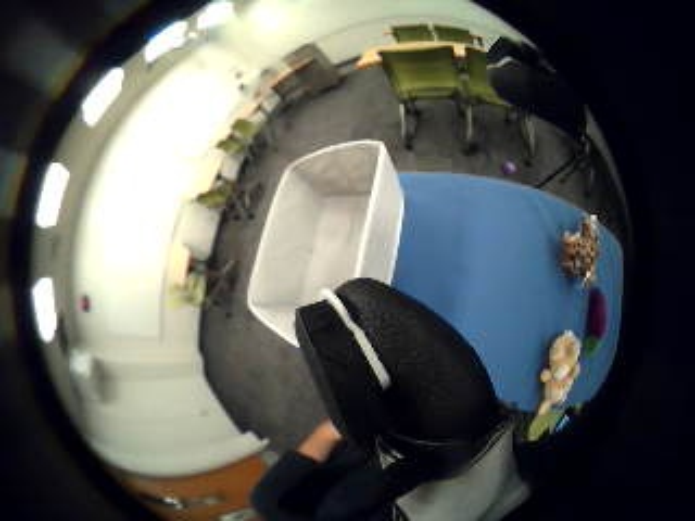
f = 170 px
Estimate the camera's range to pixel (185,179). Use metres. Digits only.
2.151

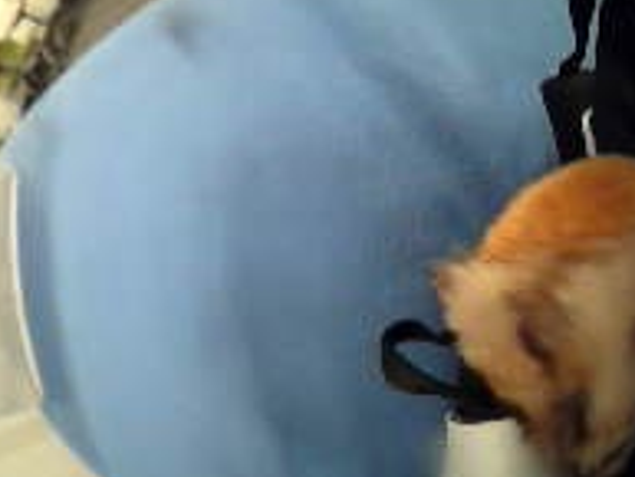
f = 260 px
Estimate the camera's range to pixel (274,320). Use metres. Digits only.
0.111

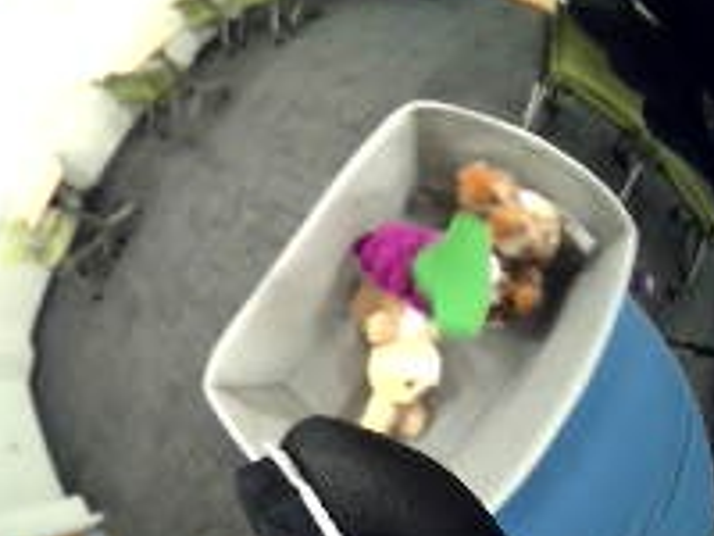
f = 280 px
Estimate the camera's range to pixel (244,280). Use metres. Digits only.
1.289

